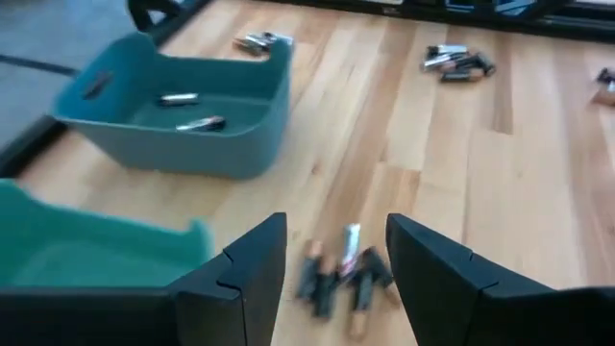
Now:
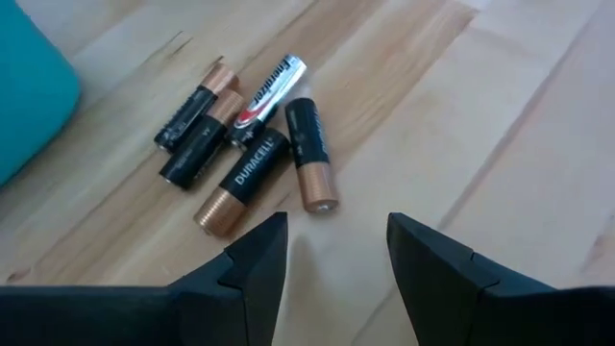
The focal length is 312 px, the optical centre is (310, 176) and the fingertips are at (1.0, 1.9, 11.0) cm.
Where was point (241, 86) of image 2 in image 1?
[327, 248]
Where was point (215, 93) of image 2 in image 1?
[316, 258]
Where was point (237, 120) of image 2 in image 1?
[339, 272]
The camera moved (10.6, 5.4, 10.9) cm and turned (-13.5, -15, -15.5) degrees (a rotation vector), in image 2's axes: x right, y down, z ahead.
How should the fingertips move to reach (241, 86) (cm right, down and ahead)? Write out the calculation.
Same point in image 1: (327, 248)
Lens distortion: small
With the camera's turn undone = (327, 248) rotated by (13.5, 15, 15.5) degrees = (399, 188)
Parallax in x = 399 - 241 = 158 px
Pixels from centre = 399 - 310 = 89 px
Depth = (focal length * move right - pixels from centre * move ahead) / parallax = (312 * 10.6 - 89 * 10.9) / 158 = (3307.2 - 970.1) / 158 = 2337.1 / 158 = 14.8 cm
Right of the camera = (x - centre x) * depth / focal length = (241 - 310) * 14.8 / 312 = -3.3 cm
Down from the camera = (y - centre y) * depth / focal length = (86 - 176) * 14.8 / 312 = -4.3 cm
Offset = (right, down, depth) - fingertips = (-3.3, -4.3, 14.8) - (1.0, 1.9, 11.0) = (-4.3, -6.2, 3.8) cm
Would the fingertips close on that exact spot? no
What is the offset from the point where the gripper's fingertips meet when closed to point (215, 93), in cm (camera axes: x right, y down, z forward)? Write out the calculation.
Same point in image 1: (316, 258)
Lens distortion: small
With the camera's turn undone = (316, 258) rotated by (13.5, 15, 15.5) degrees = (385, 194)
Parallax in x = 385 - 215 = 170 px
Pixels from centre = 385 - 310 = 75 px
Depth = (focal length * move right - pixels from centre * move ahead) / parallax = (312 * 10.6 - 75 * 10.9) / 170 = (3307.2 - 817.5) / 170 = 2489.7 / 170 = 14.6 cm
Right of the camera = (x - centre x) * depth / focal length = (215 - 310) * 14.6 / 312 = -4.4 cm
Down from the camera = (y - centre y) * depth / focal length = (93 - 176) * 14.6 / 312 = -3.9 cm
Offset = (right, down, depth) - fingertips = (-4.4, -3.9, 14.6) - (1.0, 1.9, 11.0) = (-5.4, -5.8, 3.6) cm
Would the fingertips close on that exact spot? no
